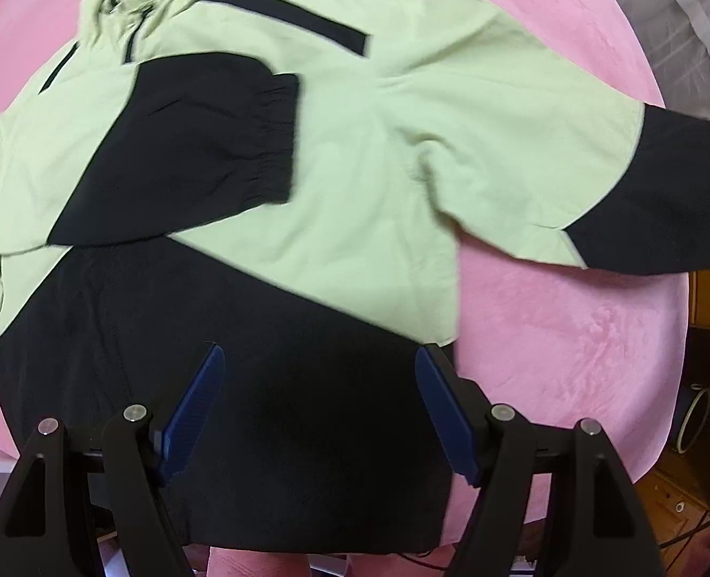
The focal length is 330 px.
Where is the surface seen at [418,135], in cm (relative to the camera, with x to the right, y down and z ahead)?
(5.5, -12.4, 24.5)

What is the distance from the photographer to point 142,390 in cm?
23.3

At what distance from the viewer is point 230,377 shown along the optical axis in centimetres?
23.6

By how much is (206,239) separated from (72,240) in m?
0.16

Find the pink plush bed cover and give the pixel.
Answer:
(554, 324)

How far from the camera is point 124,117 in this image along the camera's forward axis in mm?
237

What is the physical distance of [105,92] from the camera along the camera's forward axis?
0.782 ft

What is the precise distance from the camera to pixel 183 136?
0.24 meters

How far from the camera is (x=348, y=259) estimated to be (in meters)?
0.25

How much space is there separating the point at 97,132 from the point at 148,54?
0.362 ft

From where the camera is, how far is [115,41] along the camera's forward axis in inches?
9.56

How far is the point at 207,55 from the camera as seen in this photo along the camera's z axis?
0.24m

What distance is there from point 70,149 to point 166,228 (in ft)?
0.61

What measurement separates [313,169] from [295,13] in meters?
0.19

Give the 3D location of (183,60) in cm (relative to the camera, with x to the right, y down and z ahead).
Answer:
(-17.1, -23.2, 23.9)
